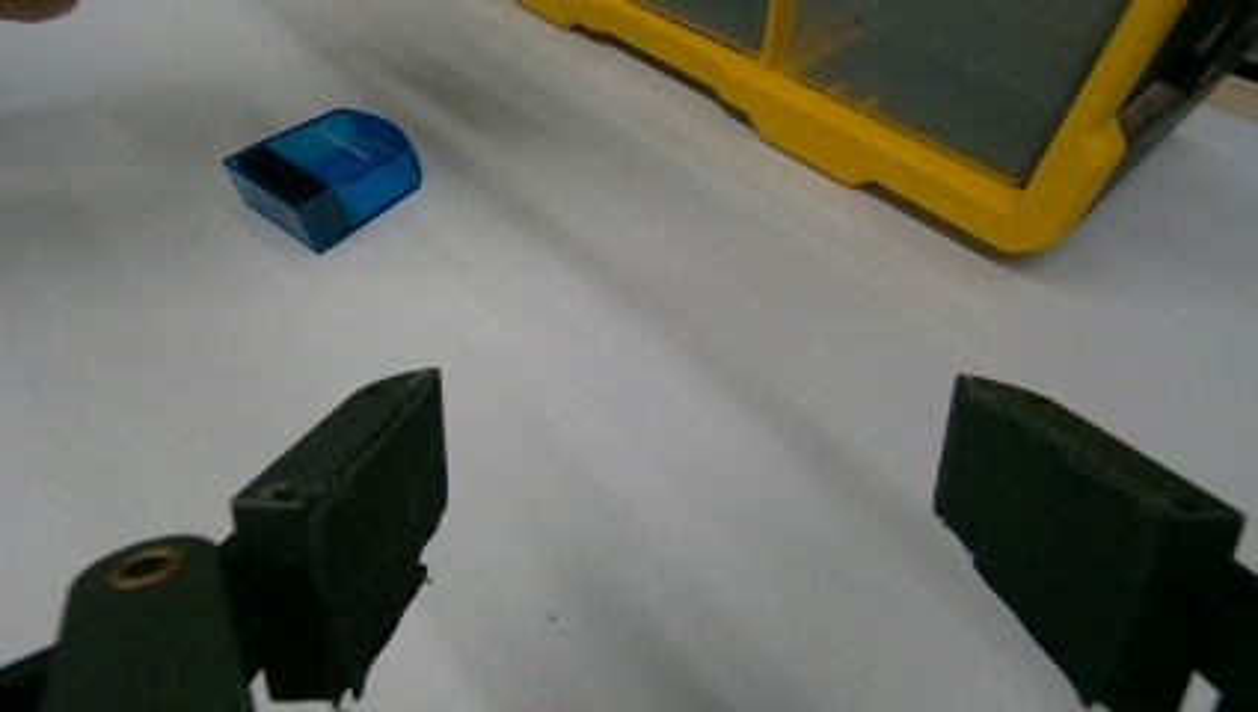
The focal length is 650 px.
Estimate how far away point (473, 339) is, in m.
0.216
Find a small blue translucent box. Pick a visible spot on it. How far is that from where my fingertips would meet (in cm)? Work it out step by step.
Where the fingertips would meet: at (678, 405), depth: about 11.2 cm
Small blue translucent box: at (330, 170), depth: about 25.1 cm
Ahead = object depth - fingertip depth = 25.1 - 11.2 = 13.9 cm
Right of the fingertips: about -12.5 cm
Down from the fingertips: about -8.1 cm
Straight-line distance = sqrt(ahead^2 + right^2 + down^2) = sqrt(13.9^2 + (-12.5)^2 + (-8.1)^2) = 20.4 cm
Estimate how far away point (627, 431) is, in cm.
19.3
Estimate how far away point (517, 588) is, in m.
0.164
